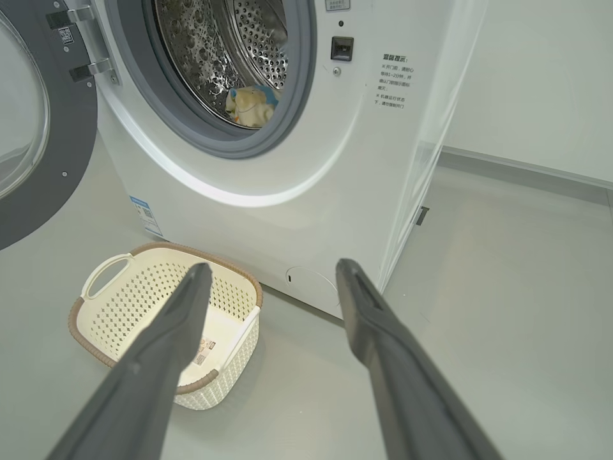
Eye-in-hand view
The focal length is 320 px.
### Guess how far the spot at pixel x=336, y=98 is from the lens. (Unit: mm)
350 mm

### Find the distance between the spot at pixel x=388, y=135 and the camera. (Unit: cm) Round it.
33 cm

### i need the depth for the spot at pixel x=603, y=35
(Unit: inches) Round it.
27 in

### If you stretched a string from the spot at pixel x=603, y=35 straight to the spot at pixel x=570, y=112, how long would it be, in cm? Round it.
17 cm

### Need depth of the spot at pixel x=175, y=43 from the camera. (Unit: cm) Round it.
52 cm

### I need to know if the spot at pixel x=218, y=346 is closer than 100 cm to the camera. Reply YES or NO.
YES

